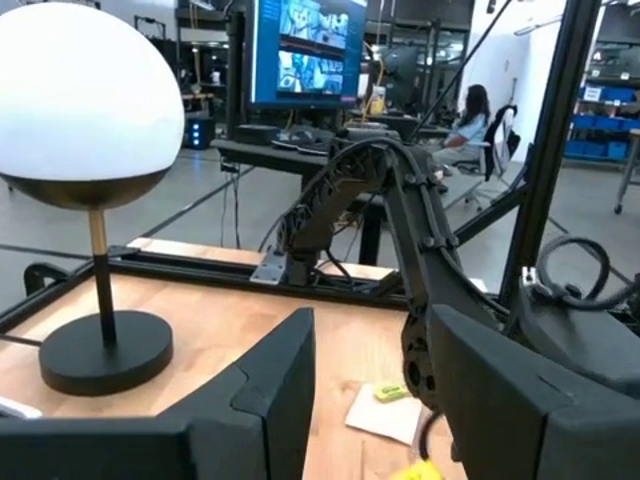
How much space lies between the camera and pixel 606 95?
532.3 cm

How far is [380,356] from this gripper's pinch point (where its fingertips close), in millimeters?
516

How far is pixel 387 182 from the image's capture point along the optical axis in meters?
0.387

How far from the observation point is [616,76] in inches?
206.13

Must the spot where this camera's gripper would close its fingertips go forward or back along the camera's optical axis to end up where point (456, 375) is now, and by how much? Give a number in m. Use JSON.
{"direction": "back", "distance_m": 0.023}

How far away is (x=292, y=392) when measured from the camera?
0.074m

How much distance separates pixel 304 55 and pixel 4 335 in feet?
3.937

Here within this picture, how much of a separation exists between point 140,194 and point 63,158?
0.289ft

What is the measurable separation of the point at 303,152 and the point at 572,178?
5.597 metres

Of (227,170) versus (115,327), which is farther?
(227,170)

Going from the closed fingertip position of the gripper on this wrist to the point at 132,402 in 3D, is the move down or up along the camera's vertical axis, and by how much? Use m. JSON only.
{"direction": "down", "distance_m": 0.160}

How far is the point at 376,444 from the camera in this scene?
44.8 cm

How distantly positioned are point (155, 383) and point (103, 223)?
196 mm

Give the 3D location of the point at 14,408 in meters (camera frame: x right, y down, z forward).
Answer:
(-0.196, 0.108, 0.277)

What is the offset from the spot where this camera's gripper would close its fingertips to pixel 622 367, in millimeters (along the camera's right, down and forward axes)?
(133, 41, 93)

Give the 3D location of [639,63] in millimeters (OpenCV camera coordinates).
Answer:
(3892, -2154, 5150)

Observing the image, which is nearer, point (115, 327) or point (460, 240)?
point (115, 327)

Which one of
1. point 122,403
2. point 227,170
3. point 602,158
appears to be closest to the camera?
point 122,403

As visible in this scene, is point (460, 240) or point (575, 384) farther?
point (460, 240)

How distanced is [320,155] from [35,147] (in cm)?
95.9

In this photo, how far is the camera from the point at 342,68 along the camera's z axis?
1660 mm

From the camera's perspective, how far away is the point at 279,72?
134.8cm

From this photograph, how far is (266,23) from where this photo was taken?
1.243 meters

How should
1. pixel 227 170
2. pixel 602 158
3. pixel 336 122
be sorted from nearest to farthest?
pixel 227 170
pixel 336 122
pixel 602 158

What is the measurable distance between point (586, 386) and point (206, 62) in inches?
234.95

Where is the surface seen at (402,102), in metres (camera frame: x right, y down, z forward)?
(0.686, -1.154, 3.606)

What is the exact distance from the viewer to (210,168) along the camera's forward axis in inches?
207.89
